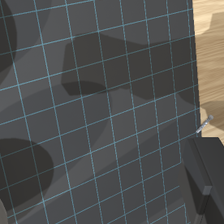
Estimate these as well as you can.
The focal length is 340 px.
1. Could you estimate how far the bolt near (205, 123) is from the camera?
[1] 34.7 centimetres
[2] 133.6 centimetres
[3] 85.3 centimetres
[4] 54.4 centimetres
[1]
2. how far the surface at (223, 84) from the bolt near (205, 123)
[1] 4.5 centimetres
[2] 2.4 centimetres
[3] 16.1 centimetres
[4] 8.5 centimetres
[1]
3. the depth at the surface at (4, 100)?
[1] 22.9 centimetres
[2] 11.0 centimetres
[1]
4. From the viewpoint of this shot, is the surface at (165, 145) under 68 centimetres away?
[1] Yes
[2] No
[1]
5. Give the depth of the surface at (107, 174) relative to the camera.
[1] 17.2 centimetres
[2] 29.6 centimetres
[2]
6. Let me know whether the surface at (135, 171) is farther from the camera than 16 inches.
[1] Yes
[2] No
[2]
